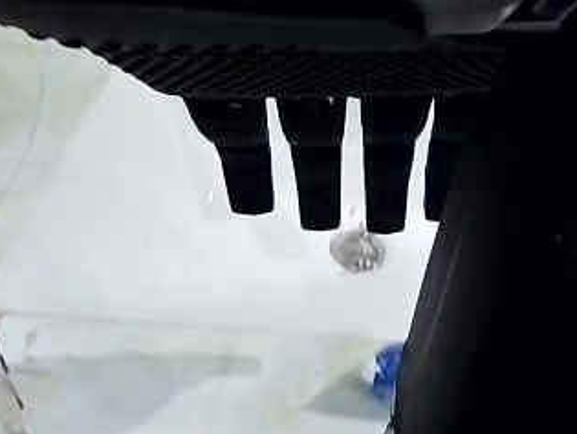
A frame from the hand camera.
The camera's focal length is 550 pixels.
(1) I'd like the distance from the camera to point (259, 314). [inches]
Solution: ~12.6in
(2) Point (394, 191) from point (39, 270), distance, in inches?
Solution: ~10.7in
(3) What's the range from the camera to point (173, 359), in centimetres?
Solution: ~29.5cm
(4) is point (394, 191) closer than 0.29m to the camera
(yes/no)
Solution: yes
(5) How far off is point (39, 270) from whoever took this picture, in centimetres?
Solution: ~34.9cm
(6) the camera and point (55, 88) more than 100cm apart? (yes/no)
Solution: no
